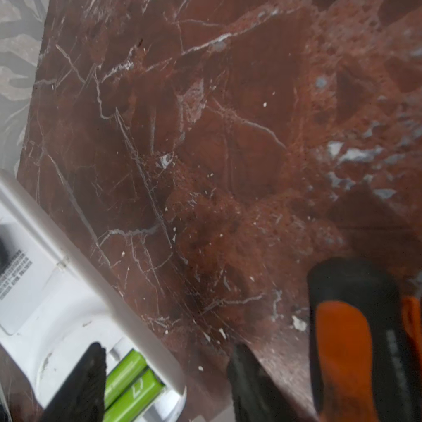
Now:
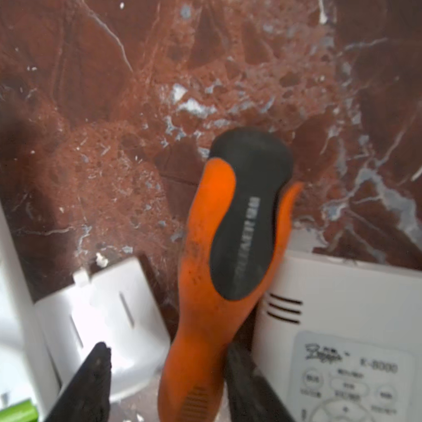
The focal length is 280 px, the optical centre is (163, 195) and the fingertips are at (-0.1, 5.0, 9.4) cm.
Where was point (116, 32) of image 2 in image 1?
[265, 124]
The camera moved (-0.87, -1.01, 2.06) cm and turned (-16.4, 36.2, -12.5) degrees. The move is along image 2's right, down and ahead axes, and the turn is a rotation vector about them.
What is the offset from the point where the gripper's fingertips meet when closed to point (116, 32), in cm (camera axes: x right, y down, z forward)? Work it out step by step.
Match in image 1: (265, 124)
Lens distortion: small
Without the rotation = (265, 124) rotated by (16.4, -36.2, 12.5) degrees = (107, 39)
Parallax in x = 107 - 116 = -9 px, too small to triangulate
Estimated depth ≈ 11.7 cm
Right of the camera ≈ -2.0 cm
Down from the camera ≈ -6.4 cm
From the fingertips = (right, down, depth) - fingertips = (-2.0, -6.4, 11.7) - (-0.1, 5.0, 9.4) = (-1.9, -11.4, 2.3) cm
Between the fingers? no
